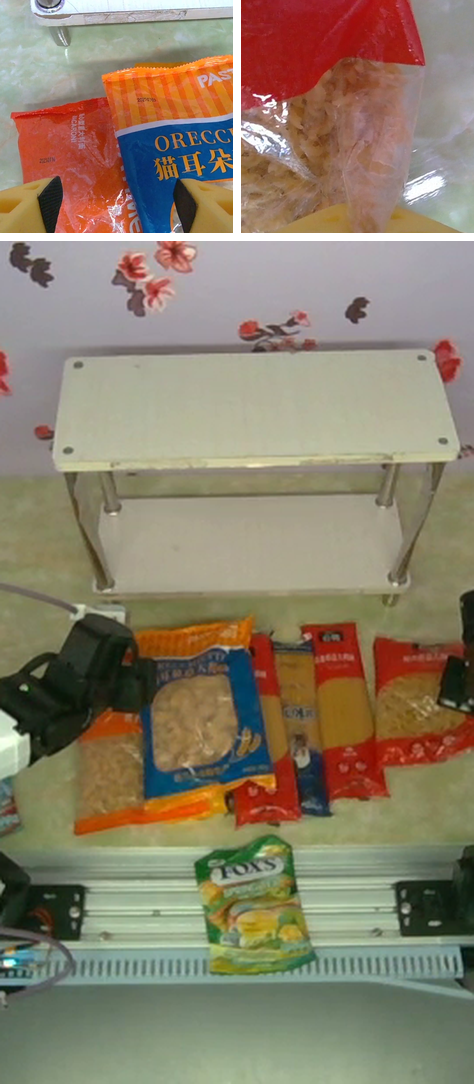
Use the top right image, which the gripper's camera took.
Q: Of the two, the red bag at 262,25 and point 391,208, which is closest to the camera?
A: Point 391,208
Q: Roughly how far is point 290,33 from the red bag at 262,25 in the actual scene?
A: 1.1cm
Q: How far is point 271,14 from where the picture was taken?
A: 11.4cm
